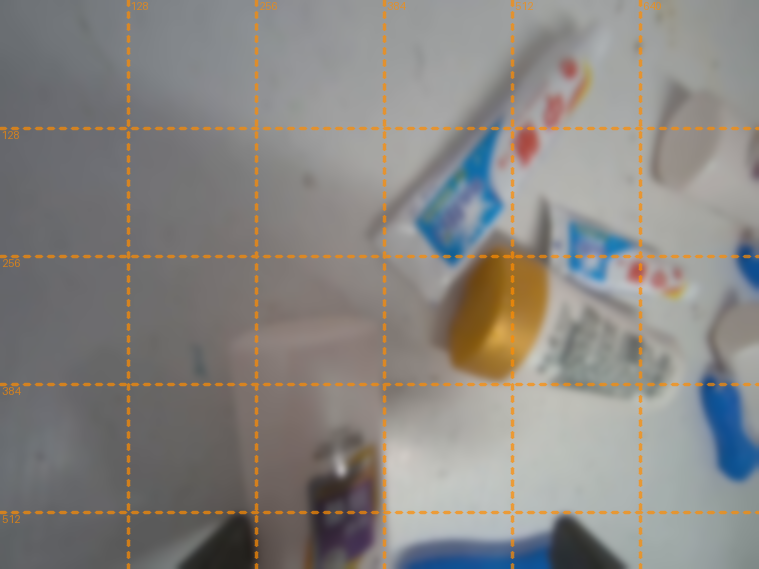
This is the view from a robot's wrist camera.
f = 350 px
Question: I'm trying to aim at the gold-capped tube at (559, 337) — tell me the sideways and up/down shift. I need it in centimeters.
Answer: 6.3 right / 2.7 up

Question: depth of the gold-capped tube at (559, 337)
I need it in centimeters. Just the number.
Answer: 12.6

